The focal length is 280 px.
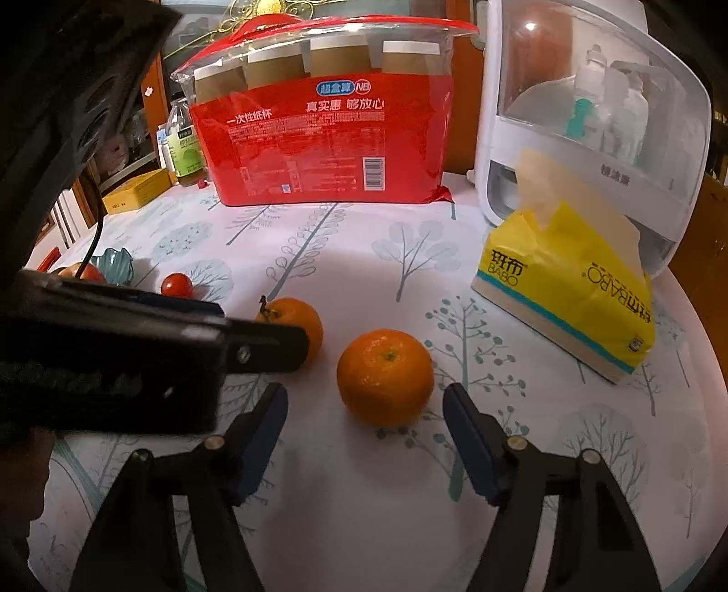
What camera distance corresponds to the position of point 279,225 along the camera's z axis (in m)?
0.27

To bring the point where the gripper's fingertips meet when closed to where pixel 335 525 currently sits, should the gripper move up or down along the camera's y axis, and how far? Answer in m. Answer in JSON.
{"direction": "down", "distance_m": 0.056}

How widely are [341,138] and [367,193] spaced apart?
7.1 cm

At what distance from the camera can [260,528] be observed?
0.300 ft

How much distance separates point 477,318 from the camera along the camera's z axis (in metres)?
0.17

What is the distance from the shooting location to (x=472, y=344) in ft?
0.52

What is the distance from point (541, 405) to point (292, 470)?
0.14 meters

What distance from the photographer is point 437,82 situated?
181mm

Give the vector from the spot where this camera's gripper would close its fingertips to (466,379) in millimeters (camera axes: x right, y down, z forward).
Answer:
(55, 0, 14)

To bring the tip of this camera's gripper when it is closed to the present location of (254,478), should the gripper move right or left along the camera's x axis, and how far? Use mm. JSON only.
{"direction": "left", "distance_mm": 35}

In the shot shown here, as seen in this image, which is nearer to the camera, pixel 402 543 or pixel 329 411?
pixel 402 543

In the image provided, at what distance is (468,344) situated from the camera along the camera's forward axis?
0.522ft

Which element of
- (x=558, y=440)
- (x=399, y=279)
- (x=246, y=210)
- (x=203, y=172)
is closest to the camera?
(x=558, y=440)

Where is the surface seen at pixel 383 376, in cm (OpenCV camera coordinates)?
(0.8, 2.6, 11.2)

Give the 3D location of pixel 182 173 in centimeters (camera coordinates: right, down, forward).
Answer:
(-34.4, -26.4, 39.2)

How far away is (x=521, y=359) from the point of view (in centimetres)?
15.0

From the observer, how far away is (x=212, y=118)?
8.13 inches

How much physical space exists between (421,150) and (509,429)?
251 millimetres

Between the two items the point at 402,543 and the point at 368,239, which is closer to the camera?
the point at 402,543

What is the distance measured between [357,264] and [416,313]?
66 mm

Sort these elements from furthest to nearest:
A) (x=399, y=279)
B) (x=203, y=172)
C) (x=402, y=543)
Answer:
(x=203, y=172)
(x=399, y=279)
(x=402, y=543)

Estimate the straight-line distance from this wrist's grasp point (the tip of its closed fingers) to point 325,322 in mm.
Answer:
62

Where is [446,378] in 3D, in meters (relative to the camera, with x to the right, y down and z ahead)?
(0.044, 0.035, 0.145)

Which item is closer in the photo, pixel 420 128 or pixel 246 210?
pixel 420 128

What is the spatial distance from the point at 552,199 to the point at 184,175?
0.56 meters

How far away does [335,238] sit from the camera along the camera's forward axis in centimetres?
24.2

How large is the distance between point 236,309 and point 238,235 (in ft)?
0.38
